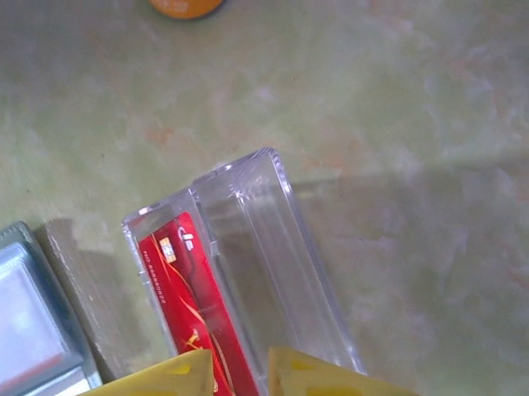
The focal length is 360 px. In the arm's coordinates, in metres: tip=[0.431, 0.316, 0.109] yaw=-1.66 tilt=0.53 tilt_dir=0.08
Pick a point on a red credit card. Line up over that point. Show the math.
Red credit card: at (173, 256)
Spot straight below the gripper: (251, 331)
Offset right in the picture ≈ -0.034 m
Offset up in the picture ≈ 0.029 m
Picture right, in the arm's axes = (cos(yaw), sin(yaw)) = (cos(-1.66), sin(-1.66)) = (-0.089, -0.996)
Picture up, in the arm's axes = (-sin(yaw), cos(yaw)) = (0.996, -0.089)
Move = offset right × picture right + offset up × picture up = -0.034 × (-0.089, -0.996) + 0.029 × (0.996, -0.089) = (0.032, 0.031) m
Target = tip + move = (0.431, 0.316) + (0.032, 0.031) = (0.463, 0.347) m
Length of the move = √(0.032² + 0.031²) = 0.045 m
Already lined up (within 0.02 m)? 0.045 ≥ 0.02, so no
